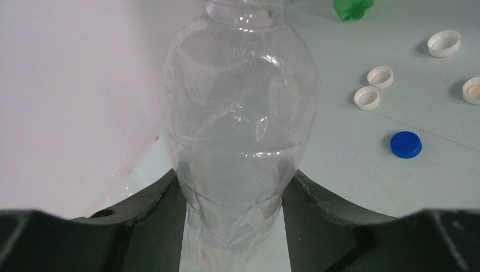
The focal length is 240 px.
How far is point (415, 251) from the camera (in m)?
0.042
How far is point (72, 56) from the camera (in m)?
0.503
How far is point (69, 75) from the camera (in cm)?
51.5
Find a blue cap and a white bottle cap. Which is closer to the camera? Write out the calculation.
Blue cap: pixel (405, 143), depth ≈ 27.6 cm
White bottle cap: pixel (444, 42), depth ≈ 30.5 cm
Compare the depths: 27.6 < 30.5
Closer to the camera: blue cap
